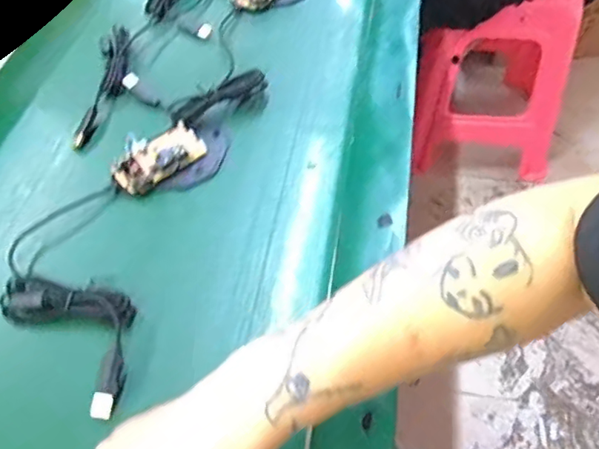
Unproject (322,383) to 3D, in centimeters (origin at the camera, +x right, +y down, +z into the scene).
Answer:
(1.2, 7.8, 27.2)

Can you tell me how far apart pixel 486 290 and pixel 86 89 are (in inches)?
20.98

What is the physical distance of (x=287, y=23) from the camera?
2.063 ft

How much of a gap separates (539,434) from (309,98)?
0.871 metres

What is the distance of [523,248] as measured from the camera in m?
0.284

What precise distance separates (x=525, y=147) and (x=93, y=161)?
1.152m

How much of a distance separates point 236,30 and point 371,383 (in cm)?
47.0

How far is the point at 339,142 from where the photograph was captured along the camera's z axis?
0.518 meters

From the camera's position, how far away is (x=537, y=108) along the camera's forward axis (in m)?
1.294

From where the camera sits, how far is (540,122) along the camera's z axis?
4.295ft

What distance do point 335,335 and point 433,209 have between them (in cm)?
121.8

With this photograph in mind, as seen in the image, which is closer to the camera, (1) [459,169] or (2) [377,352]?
(2) [377,352]

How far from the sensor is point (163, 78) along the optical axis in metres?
0.582

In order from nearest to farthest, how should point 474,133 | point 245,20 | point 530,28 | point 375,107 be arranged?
1. point 375,107
2. point 245,20
3. point 530,28
4. point 474,133

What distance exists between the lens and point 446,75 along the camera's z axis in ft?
4.437

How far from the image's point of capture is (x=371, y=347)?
27.8cm

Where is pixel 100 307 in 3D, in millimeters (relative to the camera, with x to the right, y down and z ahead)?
(-144, 60, 398)

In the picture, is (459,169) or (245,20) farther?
(459,169)

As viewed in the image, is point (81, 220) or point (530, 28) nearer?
point (81, 220)

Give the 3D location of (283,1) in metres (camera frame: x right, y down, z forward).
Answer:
(-0.019, -0.266, 0.659)

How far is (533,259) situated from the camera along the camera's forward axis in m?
0.281

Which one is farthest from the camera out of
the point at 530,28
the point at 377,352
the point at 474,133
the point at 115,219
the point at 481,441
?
the point at 474,133

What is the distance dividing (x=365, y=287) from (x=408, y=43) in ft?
1.226
